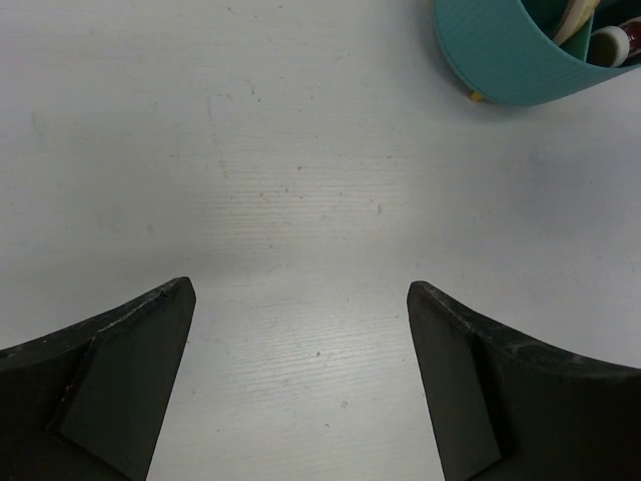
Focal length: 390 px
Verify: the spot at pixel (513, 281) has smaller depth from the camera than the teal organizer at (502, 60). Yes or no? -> No.
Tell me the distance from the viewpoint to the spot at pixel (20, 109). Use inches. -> Roughly 9.8 inches.
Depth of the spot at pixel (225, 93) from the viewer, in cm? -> Roughly 27.7 centimeters.
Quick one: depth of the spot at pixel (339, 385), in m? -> Roughly 0.296 meters.
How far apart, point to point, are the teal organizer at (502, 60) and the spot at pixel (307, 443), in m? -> Roughly 0.299 meters.
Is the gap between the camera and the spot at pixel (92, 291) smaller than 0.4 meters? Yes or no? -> Yes.
